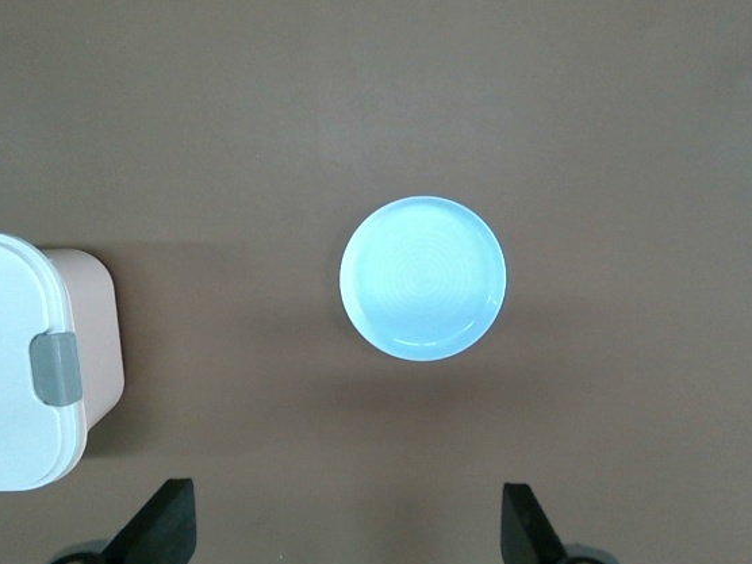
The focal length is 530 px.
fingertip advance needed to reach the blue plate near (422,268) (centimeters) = 43.8
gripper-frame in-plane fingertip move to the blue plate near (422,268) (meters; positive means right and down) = (0.053, -0.051)
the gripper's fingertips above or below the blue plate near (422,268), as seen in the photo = below
